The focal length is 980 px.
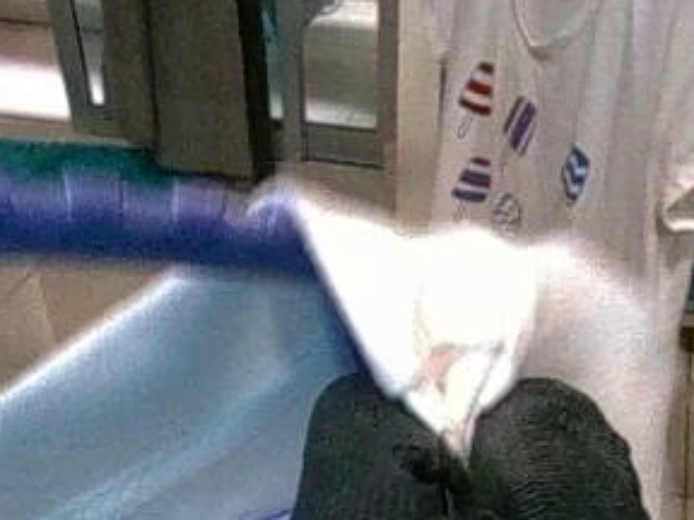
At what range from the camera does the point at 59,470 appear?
0.420 ft

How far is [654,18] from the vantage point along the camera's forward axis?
65.8 cm

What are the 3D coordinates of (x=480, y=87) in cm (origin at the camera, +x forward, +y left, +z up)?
(86.0, -12.1, 15.2)

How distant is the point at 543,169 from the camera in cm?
81.7

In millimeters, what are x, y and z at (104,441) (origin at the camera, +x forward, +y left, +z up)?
(126, 32, -24)

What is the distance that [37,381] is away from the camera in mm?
125

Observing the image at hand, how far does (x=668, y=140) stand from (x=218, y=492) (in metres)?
0.60

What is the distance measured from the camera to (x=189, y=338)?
0.12m

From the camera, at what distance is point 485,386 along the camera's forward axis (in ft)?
0.29

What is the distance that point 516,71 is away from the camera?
822 mm

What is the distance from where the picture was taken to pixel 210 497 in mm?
126

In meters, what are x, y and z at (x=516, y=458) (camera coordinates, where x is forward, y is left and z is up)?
(0.074, -0.014, -0.016)

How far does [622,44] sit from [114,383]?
25.17 inches

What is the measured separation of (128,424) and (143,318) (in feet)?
0.05

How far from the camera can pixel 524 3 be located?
79.3 centimetres
